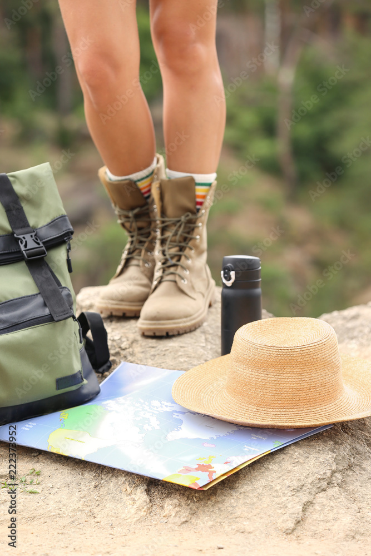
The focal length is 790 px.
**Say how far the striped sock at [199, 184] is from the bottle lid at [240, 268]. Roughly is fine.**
21 cm

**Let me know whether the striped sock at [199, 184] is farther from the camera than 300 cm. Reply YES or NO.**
NO

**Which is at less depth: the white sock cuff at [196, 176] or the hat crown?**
The hat crown

